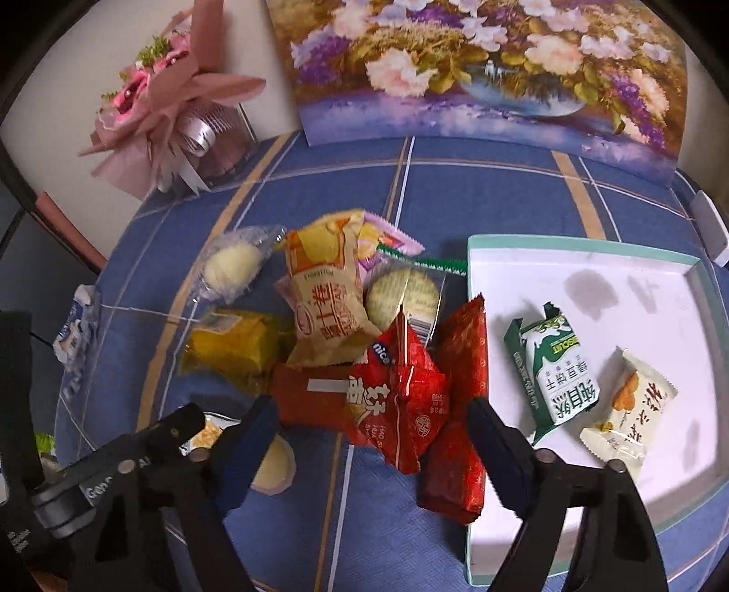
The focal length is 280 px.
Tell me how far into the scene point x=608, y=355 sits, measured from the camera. 15.3 centimetres
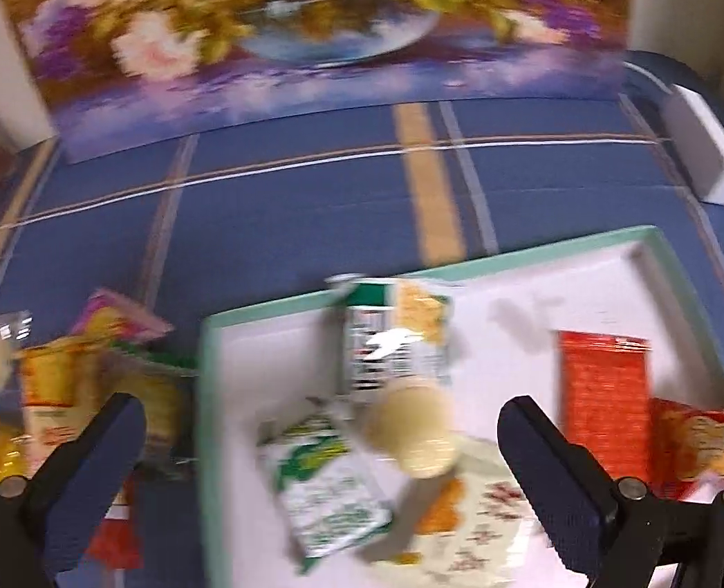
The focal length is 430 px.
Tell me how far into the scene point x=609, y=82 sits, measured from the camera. 33.2 centimetres
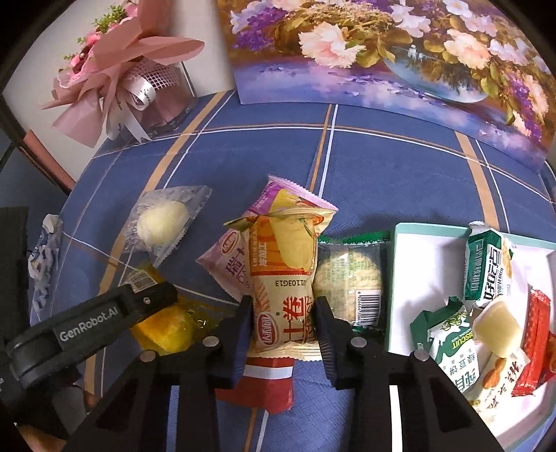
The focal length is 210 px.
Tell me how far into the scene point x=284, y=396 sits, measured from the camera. 12.1 centimetres
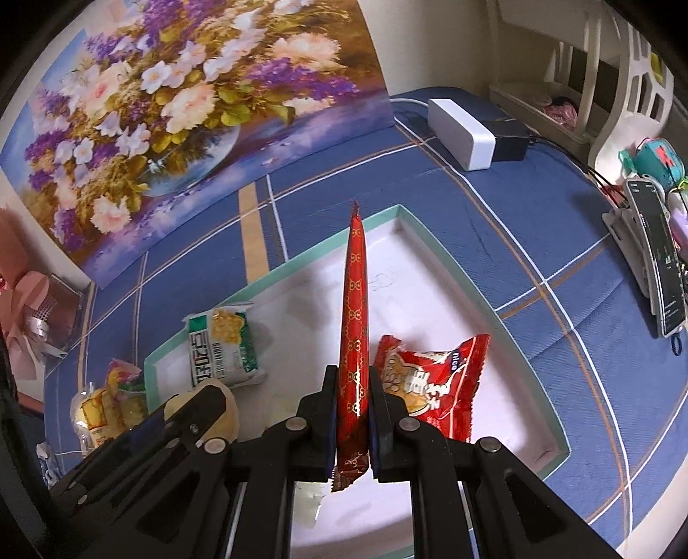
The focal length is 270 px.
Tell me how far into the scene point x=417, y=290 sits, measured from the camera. 20.4 centimetres
